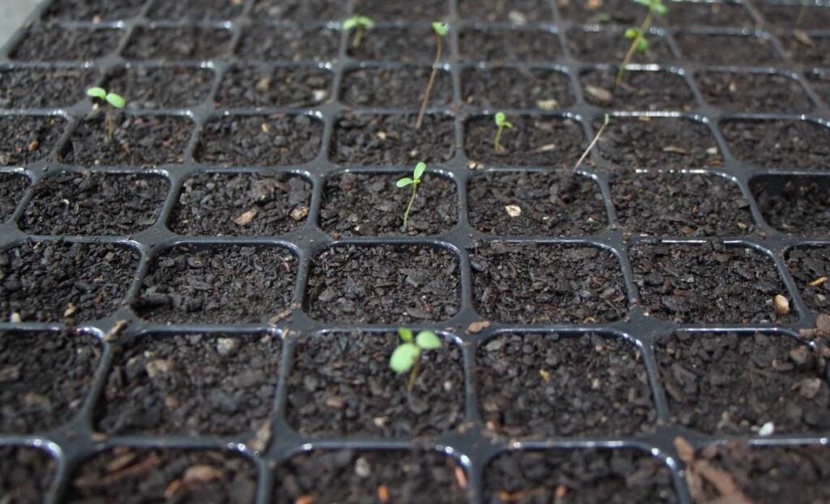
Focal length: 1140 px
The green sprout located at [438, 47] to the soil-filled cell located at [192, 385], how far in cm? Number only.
14.0
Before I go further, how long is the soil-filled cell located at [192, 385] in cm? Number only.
3.9
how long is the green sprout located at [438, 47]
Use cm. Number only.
3.1
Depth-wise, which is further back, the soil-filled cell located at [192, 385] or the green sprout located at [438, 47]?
green sprout
